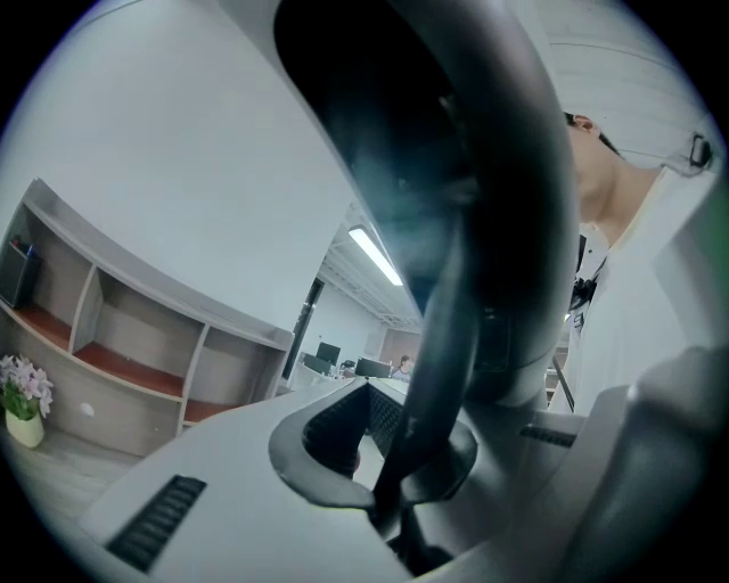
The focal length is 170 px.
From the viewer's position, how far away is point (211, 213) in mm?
424

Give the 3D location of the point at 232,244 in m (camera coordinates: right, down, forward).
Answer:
(-0.445, -0.163, 0.491)

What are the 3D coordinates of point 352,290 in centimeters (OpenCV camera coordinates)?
(-28.1, -3.1, 409.6)

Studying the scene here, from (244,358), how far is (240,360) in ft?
0.048

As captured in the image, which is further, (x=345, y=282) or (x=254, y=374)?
(x=345, y=282)

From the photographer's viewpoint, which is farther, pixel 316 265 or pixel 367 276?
pixel 367 276

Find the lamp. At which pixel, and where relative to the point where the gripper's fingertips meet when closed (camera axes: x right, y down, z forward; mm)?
(376, 255), offset (134, -481, 1867)

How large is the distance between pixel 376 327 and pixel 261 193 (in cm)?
477.2

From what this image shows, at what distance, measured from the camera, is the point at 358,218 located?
2.082 meters

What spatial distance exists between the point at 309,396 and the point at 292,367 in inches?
149.95

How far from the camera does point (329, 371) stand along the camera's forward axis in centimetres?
284.8

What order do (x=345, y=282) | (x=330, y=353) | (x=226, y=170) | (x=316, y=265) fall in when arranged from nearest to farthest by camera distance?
(x=226, y=170), (x=316, y=265), (x=330, y=353), (x=345, y=282)

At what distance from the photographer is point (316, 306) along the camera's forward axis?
3686 mm

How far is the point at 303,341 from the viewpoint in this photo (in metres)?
3.424

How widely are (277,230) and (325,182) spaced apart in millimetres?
404

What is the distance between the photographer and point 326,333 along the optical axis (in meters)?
3.849

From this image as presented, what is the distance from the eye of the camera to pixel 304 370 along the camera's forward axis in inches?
129.27

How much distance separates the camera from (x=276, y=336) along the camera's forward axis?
577 mm
